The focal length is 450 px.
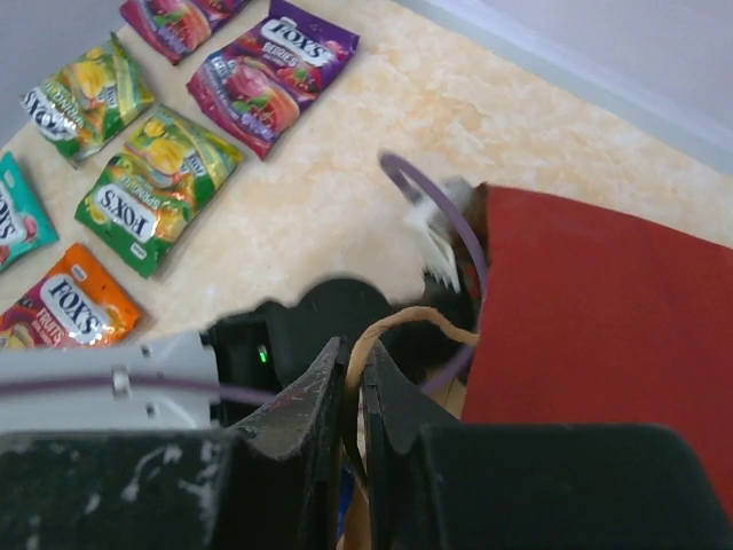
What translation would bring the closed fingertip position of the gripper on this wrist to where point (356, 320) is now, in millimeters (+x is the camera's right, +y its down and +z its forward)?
(-2, 2, 96)

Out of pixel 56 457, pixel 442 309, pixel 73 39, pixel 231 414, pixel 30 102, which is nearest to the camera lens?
pixel 56 457

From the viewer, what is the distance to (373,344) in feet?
0.424

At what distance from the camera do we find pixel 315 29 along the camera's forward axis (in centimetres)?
51.0

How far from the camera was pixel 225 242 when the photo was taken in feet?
1.550

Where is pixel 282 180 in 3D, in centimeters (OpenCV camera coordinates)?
(-9.0, -10.5, 48.1)

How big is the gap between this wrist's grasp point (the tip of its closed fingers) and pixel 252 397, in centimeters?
14.2

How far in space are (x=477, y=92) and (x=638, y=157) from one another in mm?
171

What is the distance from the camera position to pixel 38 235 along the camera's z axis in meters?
0.501

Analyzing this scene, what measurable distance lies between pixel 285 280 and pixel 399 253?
0.380 feet

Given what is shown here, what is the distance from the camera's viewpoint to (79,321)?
0.450 m

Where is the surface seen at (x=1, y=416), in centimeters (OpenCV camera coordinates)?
(-16.6, 6.3, 20.2)

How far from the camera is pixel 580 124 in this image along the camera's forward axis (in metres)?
0.443

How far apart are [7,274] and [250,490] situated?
62.3 cm

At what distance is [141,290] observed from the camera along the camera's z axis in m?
0.474

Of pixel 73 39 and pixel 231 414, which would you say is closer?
pixel 231 414

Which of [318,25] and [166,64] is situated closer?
[318,25]

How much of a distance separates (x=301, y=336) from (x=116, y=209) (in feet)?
1.158

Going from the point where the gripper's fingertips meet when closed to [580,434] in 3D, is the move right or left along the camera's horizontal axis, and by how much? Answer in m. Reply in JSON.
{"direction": "right", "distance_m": 0.020}

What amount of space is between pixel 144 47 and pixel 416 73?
35.2 cm

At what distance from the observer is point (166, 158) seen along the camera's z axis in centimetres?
47.1

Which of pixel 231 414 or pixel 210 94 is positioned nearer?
pixel 231 414

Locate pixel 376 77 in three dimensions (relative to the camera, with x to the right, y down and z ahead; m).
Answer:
(0.011, -0.224, 0.497)

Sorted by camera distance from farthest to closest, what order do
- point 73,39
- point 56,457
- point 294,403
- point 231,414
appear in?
point 73,39
point 231,414
point 294,403
point 56,457

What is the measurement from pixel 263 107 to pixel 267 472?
1.637ft

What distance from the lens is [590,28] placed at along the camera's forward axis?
427 millimetres

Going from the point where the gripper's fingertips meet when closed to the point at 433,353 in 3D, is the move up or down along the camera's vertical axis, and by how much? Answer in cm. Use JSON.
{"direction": "down", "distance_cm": 3.1}
